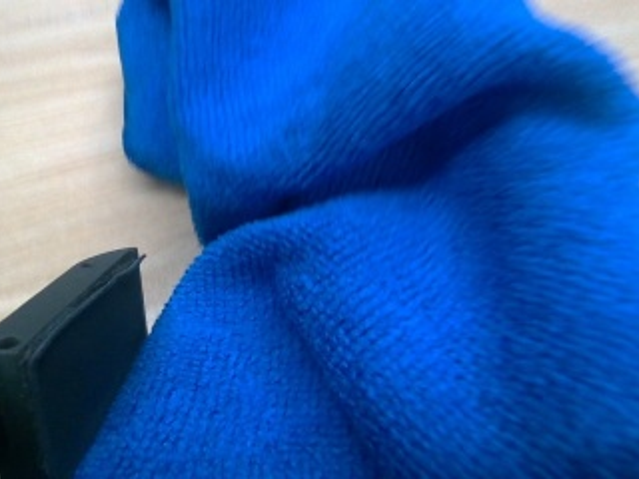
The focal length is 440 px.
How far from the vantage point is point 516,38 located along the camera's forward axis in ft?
0.23

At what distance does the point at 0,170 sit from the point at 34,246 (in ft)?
0.12

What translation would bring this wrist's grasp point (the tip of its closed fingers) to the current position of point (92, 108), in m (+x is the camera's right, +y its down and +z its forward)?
(-0.087, -0.056, 0.040)

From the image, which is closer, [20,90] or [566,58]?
[566,58]

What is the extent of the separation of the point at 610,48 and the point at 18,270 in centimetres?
23.4

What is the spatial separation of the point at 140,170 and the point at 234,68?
0.218 feet

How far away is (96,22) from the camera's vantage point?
178 mm

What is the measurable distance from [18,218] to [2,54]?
3.31 inches

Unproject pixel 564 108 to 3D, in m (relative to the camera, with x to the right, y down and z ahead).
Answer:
(0.039, -0.021, 0.072)

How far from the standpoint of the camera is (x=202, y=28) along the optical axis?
3.61 inches

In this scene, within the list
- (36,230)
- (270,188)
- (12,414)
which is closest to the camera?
(12,414)

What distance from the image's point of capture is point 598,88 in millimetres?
71

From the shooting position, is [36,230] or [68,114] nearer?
[36,230]

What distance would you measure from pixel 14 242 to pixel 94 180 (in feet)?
0.10

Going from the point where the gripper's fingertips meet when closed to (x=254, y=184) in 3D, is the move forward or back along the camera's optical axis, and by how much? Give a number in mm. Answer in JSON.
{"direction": "back", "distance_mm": 30}

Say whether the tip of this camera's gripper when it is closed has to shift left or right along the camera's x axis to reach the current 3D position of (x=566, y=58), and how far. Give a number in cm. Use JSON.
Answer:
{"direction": "right", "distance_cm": 3.5}

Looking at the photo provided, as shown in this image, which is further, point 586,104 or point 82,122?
point 82,122

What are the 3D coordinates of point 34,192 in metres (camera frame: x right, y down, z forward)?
(-0.092, -0.015, 0.134)

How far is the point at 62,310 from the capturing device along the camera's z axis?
0.07m

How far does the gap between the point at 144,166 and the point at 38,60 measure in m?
0.08

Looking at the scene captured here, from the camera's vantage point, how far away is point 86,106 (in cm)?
15.5

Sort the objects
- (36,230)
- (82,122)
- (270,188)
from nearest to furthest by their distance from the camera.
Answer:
(270,188), (36,230), (82,122)

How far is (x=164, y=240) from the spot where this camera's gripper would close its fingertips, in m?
0.05

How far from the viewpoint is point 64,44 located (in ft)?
0.56

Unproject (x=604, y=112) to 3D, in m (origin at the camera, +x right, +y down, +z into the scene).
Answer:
(0.046, -0.020, 0.072)

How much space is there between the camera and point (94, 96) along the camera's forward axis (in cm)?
15.7

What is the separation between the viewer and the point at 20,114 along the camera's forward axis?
15.0cm
